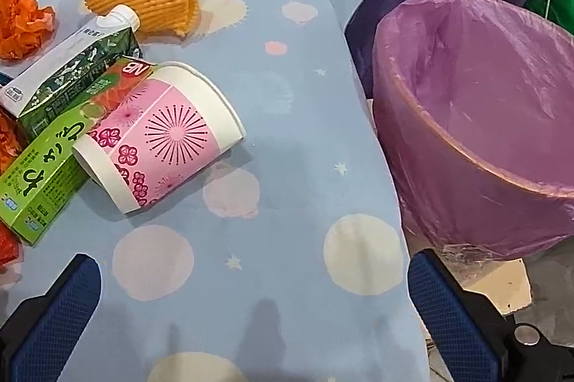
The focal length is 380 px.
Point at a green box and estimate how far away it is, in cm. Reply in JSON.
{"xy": [31, 193], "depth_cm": 19.6}
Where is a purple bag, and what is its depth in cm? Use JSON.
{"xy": [503, 129], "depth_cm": 35.6}
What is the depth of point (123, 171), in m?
0.189
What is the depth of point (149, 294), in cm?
18.9
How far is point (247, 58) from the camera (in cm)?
30.4
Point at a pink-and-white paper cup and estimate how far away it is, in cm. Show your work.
Pixel: (173, 124)
Endpoints: (124, 99), (192, 174)
Span in the image = sqrt((192 - 124)^2 + (174 - 99)^2) = 101 px
Physical span: about 5.9 cm
Depth = focal length * physical span / span in the image = 380 * 5.9 / 101 = 22.2 cm
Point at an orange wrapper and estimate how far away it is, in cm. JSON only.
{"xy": [21, 27], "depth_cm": 30.3}
